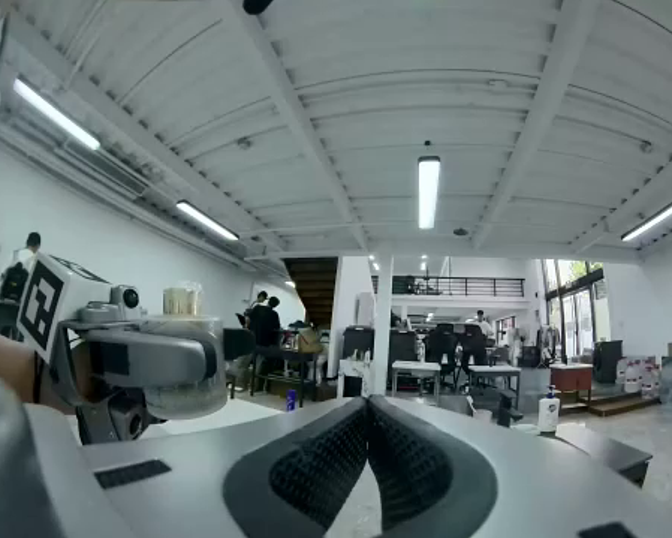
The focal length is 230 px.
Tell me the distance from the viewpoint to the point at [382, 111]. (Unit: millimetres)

Maybe 1789 mm.

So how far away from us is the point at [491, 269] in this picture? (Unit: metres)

That's 5.66 m.

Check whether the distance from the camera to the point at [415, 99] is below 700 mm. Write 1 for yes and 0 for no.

0

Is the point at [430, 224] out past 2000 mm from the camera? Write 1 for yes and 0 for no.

1

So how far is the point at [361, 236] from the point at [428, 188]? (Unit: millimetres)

approx 1847 mm

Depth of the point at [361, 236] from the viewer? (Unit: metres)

The point at [361, 236] sits about 3.90 m away.

